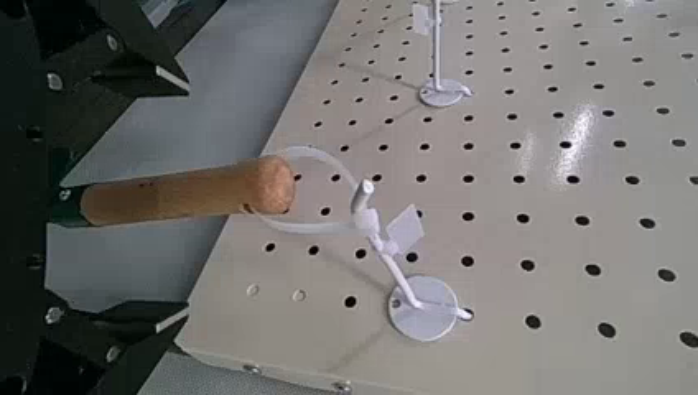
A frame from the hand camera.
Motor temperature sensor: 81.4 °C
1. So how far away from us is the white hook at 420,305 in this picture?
0.172 meters
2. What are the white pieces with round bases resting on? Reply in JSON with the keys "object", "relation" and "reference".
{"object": "white pieces with round bases", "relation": "on", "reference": "board with holes"}
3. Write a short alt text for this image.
A wooden rod beside a white loop and stand on a perforated board.
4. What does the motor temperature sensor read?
The motor temperature sensor reads 81.4 °C.
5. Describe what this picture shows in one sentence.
A light-coloured board full of holes has white hook-like pieces with round bases fixed to it, and a wooden rod with a rounded end reaches in from the left near a thin white loop.
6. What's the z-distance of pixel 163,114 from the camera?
0.415 meters
